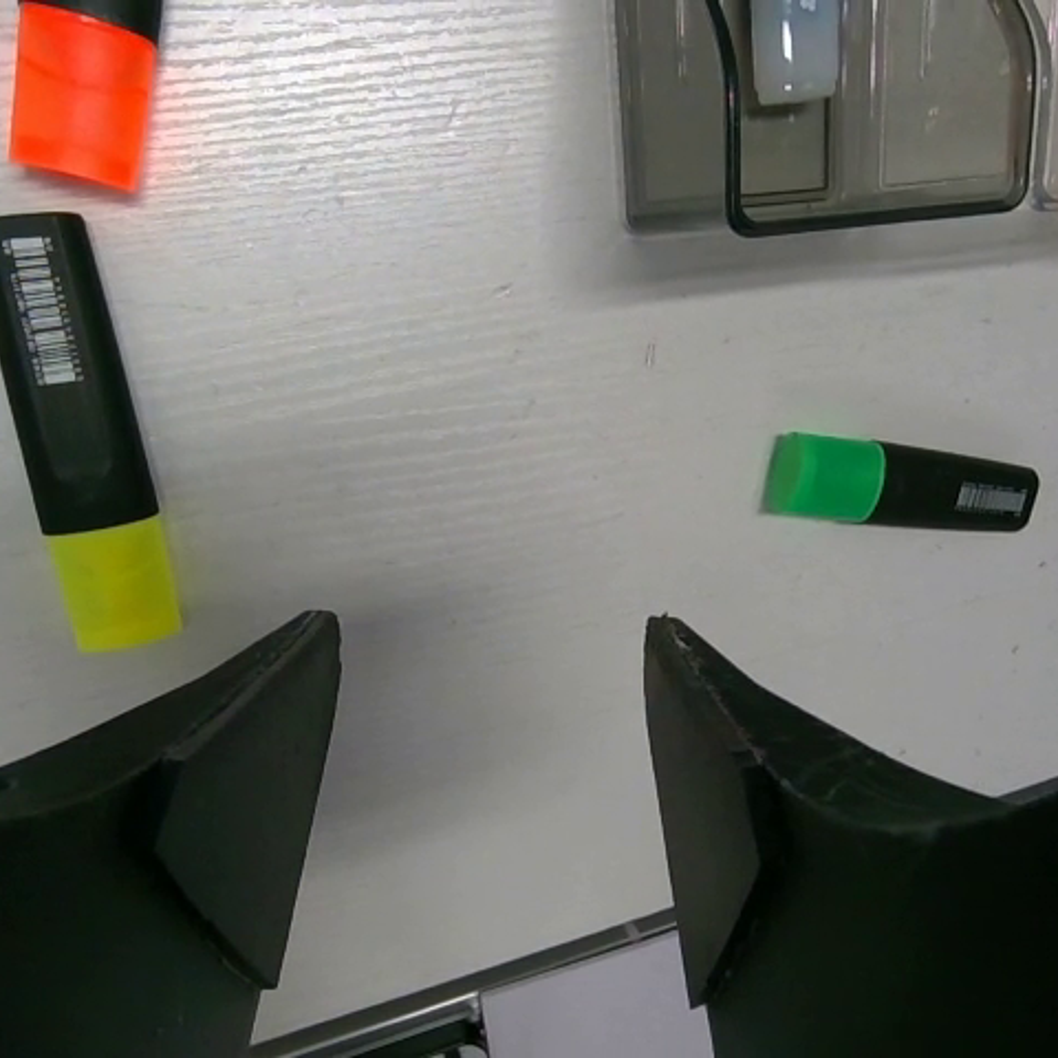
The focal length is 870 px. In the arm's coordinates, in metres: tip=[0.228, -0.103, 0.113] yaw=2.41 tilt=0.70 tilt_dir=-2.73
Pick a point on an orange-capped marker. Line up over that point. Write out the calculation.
Orange-capped marker: pixel (87, 54)
Spot straight below the gripper: (381, 507)
Offset right in the image ≈ -0.062 m
Offset up in the image ≈ 0.108 m
Image right, in the arm's axes = (cos(yaw), sin(yaw)) = (cos(2.41), sin(2.41)) = (-0.744, 0.668)
Image up, in the arm's axes = (-sin(yaw), cos(yaw)) = (-0.668, -0.744)
Move = offset right · image right + offset up · image up = -0.062 · (-0.744, 0.668) + 0.108 · (-0.668, -0.744) = (-0.026, -0.122) m
Target = tip + move = (0.228, -0.103) + (-0.026, -0.122) = (0.202, -0.225) m
Distance to move = √((-0.026)² + (-0.122)²) = 0.125 m
Lined up before moving (within 0.02 m)? 0.125 ≥ 0.02, so no
